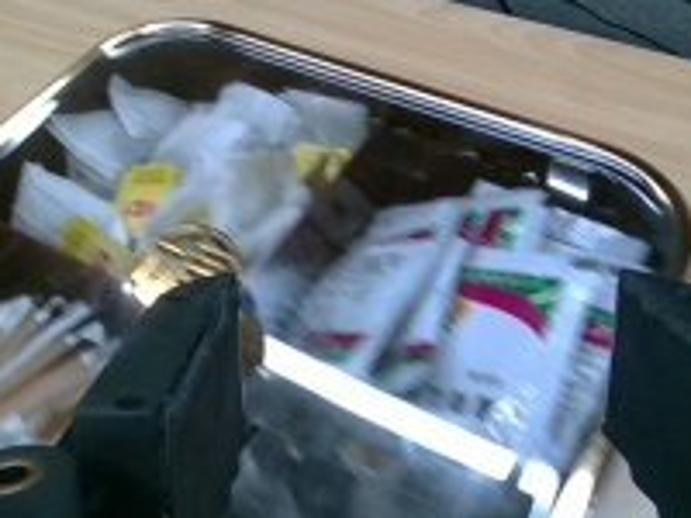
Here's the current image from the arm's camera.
Input: I'd like the distance from the camera to the surface at (x=164, y=488).
Output: approximately 6.7 centimeters
Input: How far off is the surface at (x=423, y=440) from the surface at (x=385, y=240)?
Output: approximately 9.7 centimeters
Input: Checking: how far is the surface at (x=519, y=436) from my camera right now?
Output: approximately 22.3 centimeters
Input: how far the surface at (x=115, y=160) from the surface at (x=95, y=108)
Output: approximately 3.6 centimeters
Input: Is the surface at (x=423, y=440) less than 9 centimeters from the camera? (yes/no)
Output: no
Input: In the actual world, the surface at (x=278, y=450) is how far from the surface at (x=164, y=488)?
Output: approximately 15.2 centimeters
Input: I'd like the distance from the camera to the surface at (x=278, y=450).
Output: approximately 21.6 centimeters
